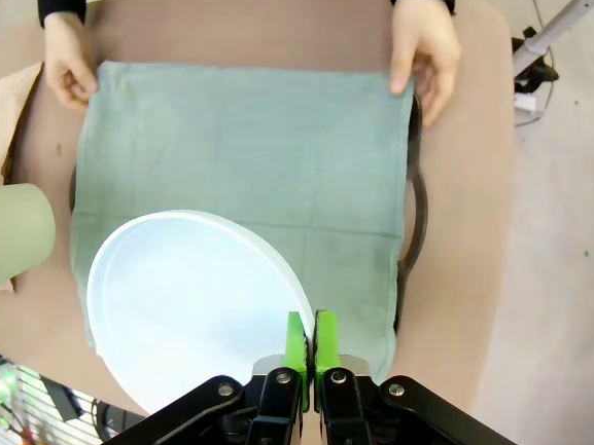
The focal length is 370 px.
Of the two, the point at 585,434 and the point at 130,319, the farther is the point at 585,434.
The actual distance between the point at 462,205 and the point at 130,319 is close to 34.4cm.
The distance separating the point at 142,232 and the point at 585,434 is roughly 197.6cm.
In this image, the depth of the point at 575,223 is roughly 116.2cm.
